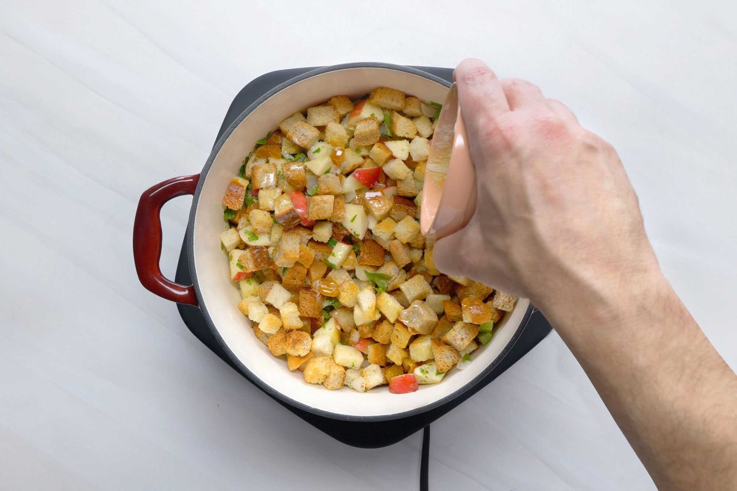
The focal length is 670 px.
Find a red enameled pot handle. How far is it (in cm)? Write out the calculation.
Position in the image: (154, 239)
Edge pixels: (158, 295), (160, 183)
Size in the image = sqrt((160 - 158)**2 + (295 - 183)**2) = 112 px
Physical size ~ 8.2 cm
Depth = focal length * physical size / size in the image = 670 * 8.2 / 112 = 49.1 cm
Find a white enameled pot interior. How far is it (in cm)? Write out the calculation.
Position in the image: (228, 291)
Edge pixels: (269, 100), (352, 415)
Size in the image = sqrt((352 - 269)**2 + (415 - 100)**2) = 326 px
Physical size ~ 25.1 cm
Depth = focal length * physical size / size in the image = 670 * 25.1 / 326 = 51.6 cm
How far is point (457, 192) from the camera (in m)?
0.374
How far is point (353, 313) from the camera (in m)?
0.544
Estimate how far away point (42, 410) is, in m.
0.619
